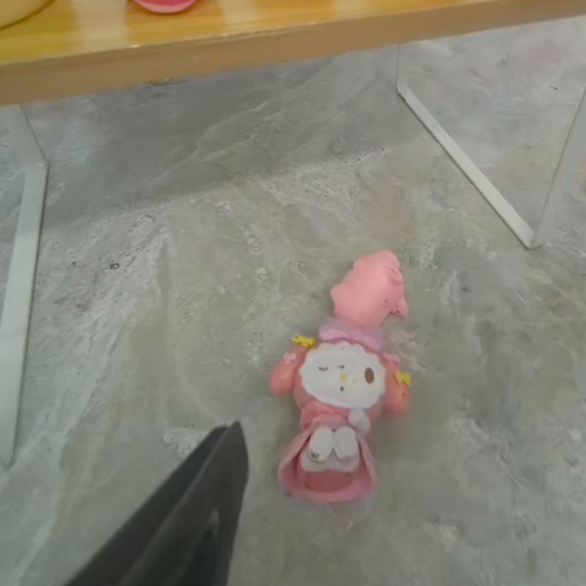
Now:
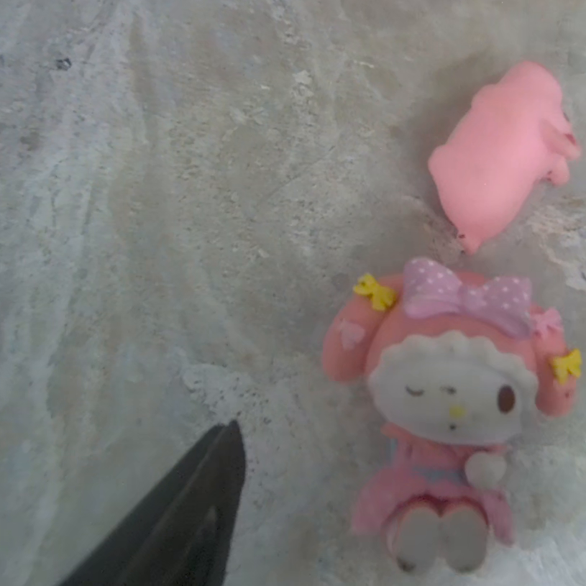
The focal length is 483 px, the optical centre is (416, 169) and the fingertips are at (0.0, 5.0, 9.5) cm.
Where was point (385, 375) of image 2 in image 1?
[307, 364]
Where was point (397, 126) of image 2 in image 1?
[315, 293]
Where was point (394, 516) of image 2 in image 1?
[305, 445]
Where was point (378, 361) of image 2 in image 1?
[304, 362]
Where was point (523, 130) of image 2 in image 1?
[377, 271]
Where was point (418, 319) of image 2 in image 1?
[326, 340]
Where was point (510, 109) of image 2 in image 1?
[371, 263]
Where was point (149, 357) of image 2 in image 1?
[141, 426]
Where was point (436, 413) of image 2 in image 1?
[333, 380]
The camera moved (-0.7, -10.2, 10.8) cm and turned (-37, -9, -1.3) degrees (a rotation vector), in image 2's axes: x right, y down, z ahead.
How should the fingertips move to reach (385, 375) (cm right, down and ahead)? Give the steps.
In image 1: (307, 364)
Lens distortion: small
Without the rotation = (307, 364) rotated by (37, 9, 1.3) degrees = (389, 37)
Disparity in y = 37 - 375 = -338 px
Pixels from centre = 37 - 169 = -132 px
Depth = (focal length · move down - pixels from centre · move ahead) / disparity = (483 · (-10.2) - (-132) · 10.8) / (-338) = (-4926.6 - (-1425.6)) / (-338) = -3501 / (-338) = 10.4 cm
Right of the camera ≈ -0.7 cm
Down from the camera ≈ 4.1 cm
From the fingertips = (right, down, depth) - fingertips = (-0.7, 4.1, 10.4) - (0.0, 5.0, 9.5) = (-0.7, -0.9, 0.9) cm
Between the fingers? maybe
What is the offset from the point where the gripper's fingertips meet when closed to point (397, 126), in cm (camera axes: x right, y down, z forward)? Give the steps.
In image 1: (315, 293)
Lens distortion: small, but non-square pixels can throw off triangulation
Depth ≈ 15.4 cm
Right of the camera = (x - centre x) · depth / focal length = (397 - 416) · 15.4 / 483 = -0.6 cm
Down from the camera = (y - centre y) · depth / focal length = (126 - 169) · 15.4 / 483 = -1.4 cm
From the fingertips = (right, down, depth) - fingertips = (-0.6, -1.4, 15.4) - (0.0, 5.0, 9.5) = (-0.6, -6.4, 5.9) cm
Between the fingers? no
